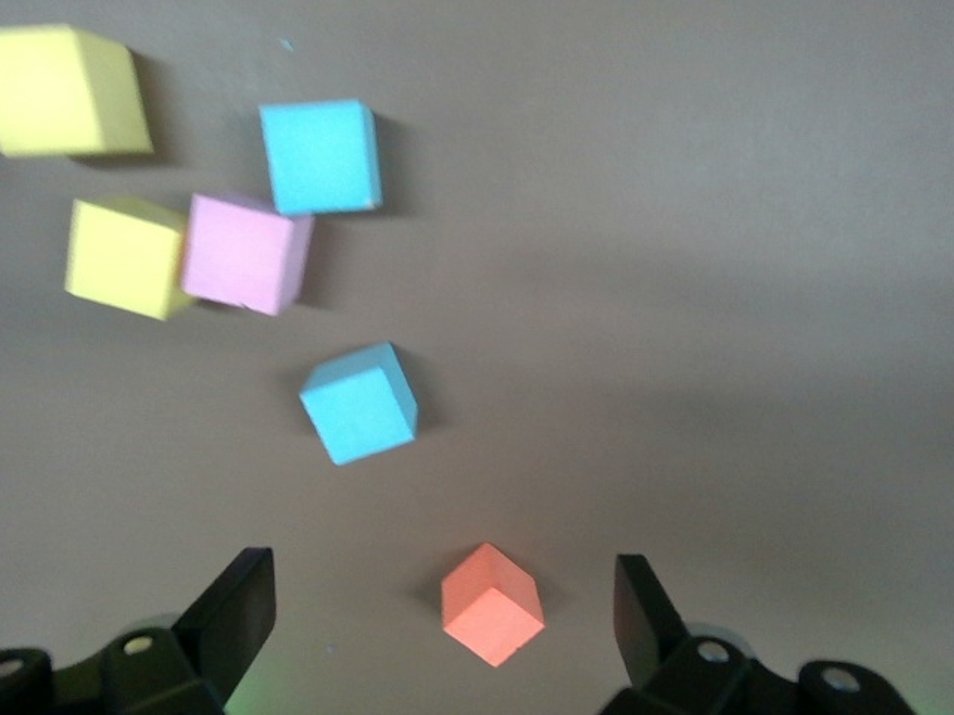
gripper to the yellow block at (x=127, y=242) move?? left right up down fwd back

0.210 metres to the left, 0.121 metres up, 0.202 metres forward

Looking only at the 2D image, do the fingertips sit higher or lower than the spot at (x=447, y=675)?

higher

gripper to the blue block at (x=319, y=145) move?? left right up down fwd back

0.088 metres to the left, 0.178 metres up, 0.199 metres forward

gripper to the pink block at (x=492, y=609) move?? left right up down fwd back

0.019 metres to the right, 0.165 metres down, 0.293 metres forward

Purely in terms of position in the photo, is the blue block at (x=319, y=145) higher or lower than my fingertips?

higher

